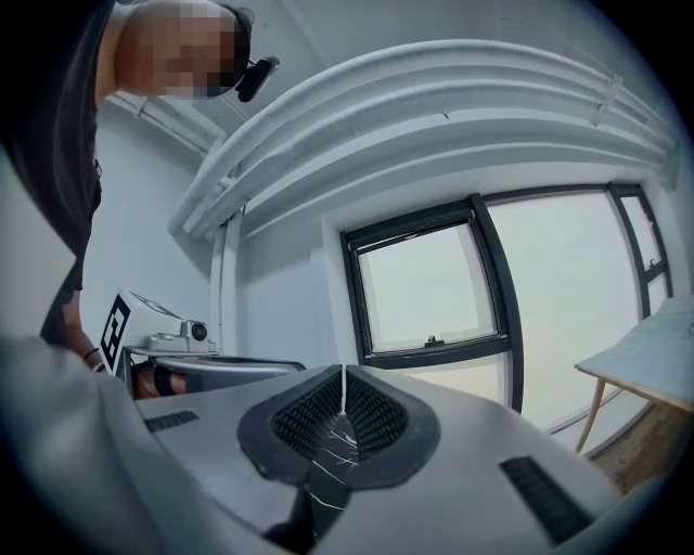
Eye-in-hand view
Give the 3D distance separating point column 344, row 229 and point column 486, row 183. Use a full sentence.

The real-world distance between point column 344, row 229 and point column 486, row 183 is approximately 94.2cm.

Give the 3D distance separating point column 287, row 324 and point column 433, row 205. Use a full sentence.

The real-world distance between point column 287, row 324 and point column 433, row 205 is approximately 115.0cm.

Give the 3D distance separating point column 492, row 343 and point column 268, row 211. Use a full sentence.

The real-world distance between point column 492, row 343 and point column 268, row 211 is approximately 166.9cm.

Let me know the depth of point column 322, row 261. Use a full sentence.

The distance from the camera to point column 322, row 261 comes out to 84.4cm.

